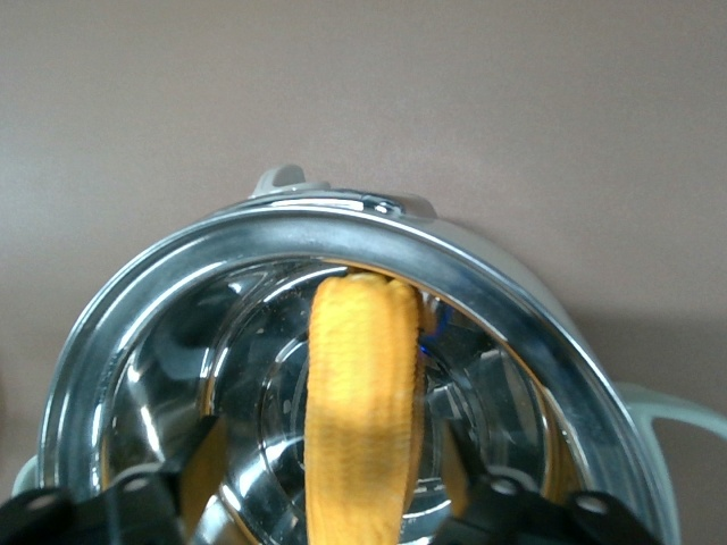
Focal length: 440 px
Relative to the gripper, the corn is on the right.
